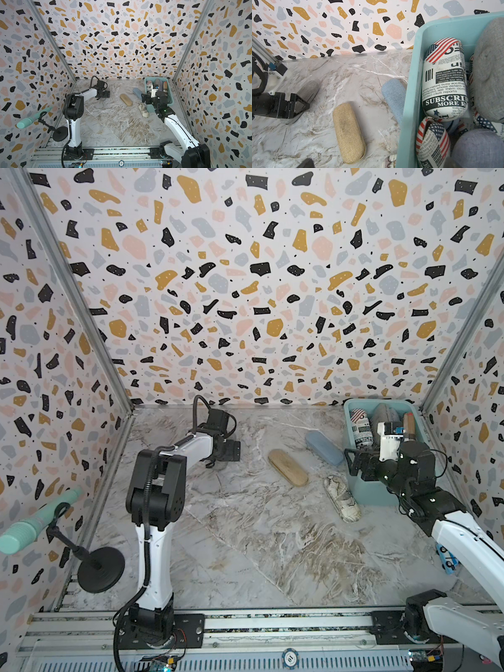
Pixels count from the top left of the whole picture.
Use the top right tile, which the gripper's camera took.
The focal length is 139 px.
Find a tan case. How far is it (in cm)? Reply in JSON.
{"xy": [348, 132], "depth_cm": 33.8}
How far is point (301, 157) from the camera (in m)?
0.372
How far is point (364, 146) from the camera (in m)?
0.320
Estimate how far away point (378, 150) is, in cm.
32.8
